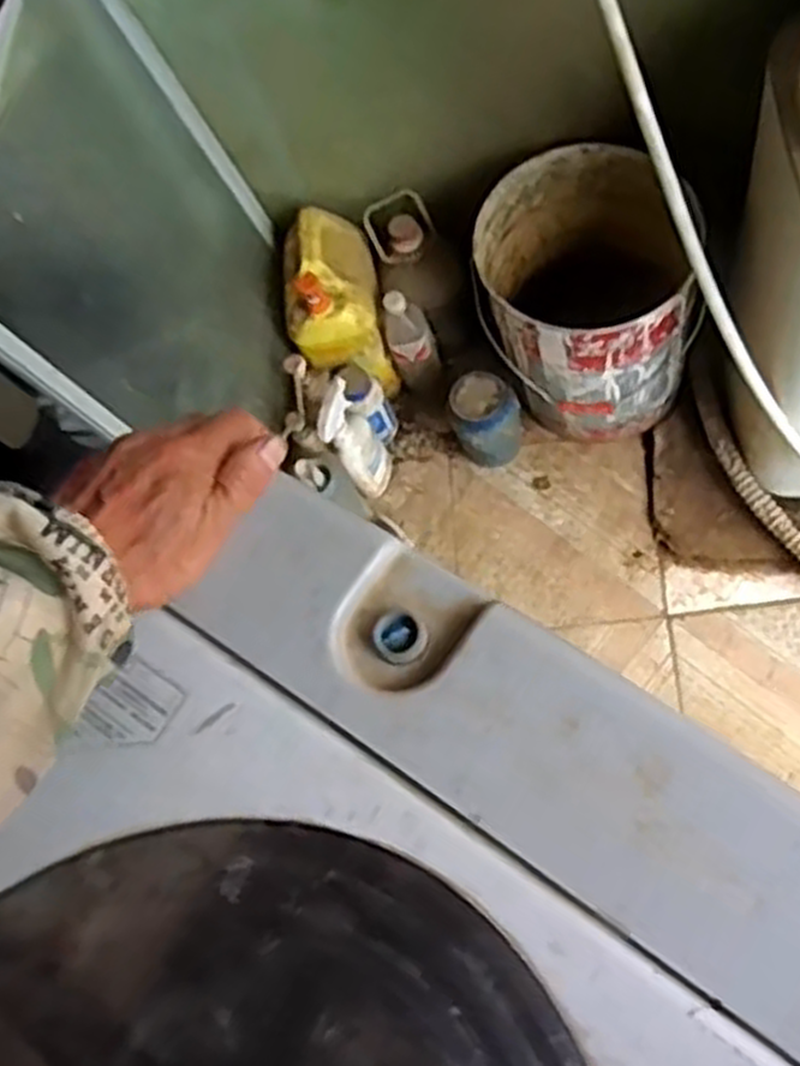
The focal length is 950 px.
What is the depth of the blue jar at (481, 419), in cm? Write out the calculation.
Edge pixels: (484, 370), (484, 466)
Physical span ≈ 13.7 cm
Span in the image = 466 - 370 = 96 px
Depth = focal length * physical span / span in the image = 950 * 13.7 / 96 = 135.6 cm
